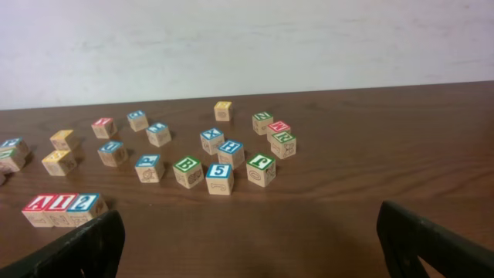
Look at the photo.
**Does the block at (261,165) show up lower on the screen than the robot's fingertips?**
no

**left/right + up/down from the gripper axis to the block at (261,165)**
right: 2.1 centimetres, down: 10.3 centimetres

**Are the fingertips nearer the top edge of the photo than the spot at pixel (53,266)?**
yes

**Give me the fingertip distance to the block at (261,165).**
24.4 centimetres

